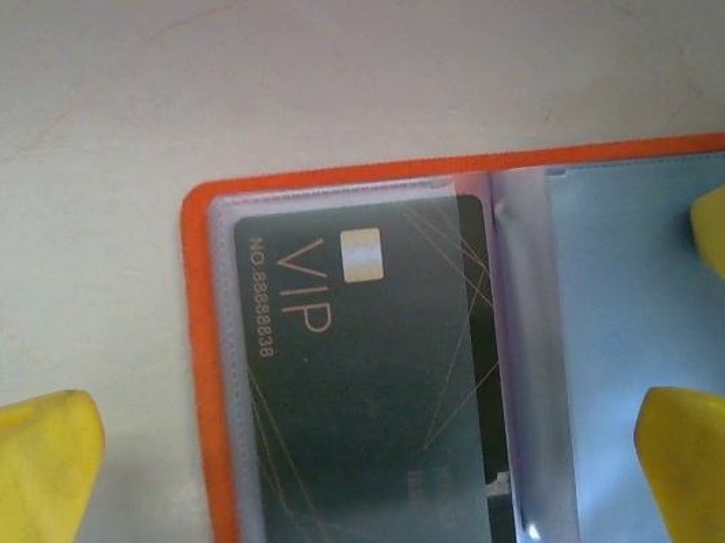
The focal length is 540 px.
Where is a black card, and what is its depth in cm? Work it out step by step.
Pixel: (367, 313)
Edge pixels: (251, 392), (497, 368)
Span in the image = √((497 − 251)² + (392 − 368)²) = 247 px
Real span ≈ 5.8 cm
Distance = focal length × real span ÷ span in the image = 540 × 5.8 ÷ 247 = 12.7 cm
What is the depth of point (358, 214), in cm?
12.4
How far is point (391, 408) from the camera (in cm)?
12.3
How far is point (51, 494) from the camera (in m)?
0.081
